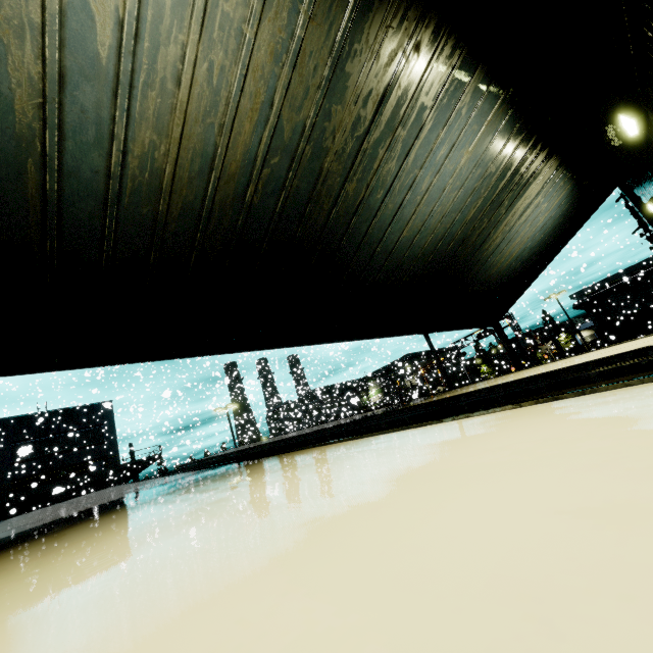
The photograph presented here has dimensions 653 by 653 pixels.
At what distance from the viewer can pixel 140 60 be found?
9.16ft

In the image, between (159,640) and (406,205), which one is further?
(406,205)

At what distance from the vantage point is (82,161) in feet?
9.91

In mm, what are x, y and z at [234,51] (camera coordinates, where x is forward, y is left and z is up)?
(3100, 877, 2610)

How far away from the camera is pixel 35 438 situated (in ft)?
99.7

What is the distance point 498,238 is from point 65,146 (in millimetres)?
9147

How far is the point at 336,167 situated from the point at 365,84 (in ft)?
3.28

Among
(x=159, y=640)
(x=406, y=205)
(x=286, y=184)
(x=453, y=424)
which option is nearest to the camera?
(x=159, y=640)

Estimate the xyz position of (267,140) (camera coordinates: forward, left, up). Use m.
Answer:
(3.81, 0.68, 2.17)

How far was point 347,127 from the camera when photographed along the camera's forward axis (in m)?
4.25

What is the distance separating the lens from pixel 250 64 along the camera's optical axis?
324 cm

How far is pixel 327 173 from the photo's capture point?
455cm

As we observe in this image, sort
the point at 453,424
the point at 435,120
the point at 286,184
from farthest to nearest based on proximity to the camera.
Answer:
1. the point at 435,120
2. the point at 286,184
3. the point at 453,424

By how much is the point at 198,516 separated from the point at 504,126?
7389 mm

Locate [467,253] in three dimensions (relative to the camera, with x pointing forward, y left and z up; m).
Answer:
(8.41, -3.64, 1.88)

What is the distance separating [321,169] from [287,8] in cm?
165

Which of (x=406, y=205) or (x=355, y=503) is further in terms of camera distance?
(x=406, y=205)

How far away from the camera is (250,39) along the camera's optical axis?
10.2 feet

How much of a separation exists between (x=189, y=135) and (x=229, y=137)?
42 centimetres

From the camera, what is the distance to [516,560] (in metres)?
0.45

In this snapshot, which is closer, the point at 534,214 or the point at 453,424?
the point at 453,424

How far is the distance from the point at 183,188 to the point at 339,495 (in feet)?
12.2

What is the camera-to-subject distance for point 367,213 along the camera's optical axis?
549 centimetres
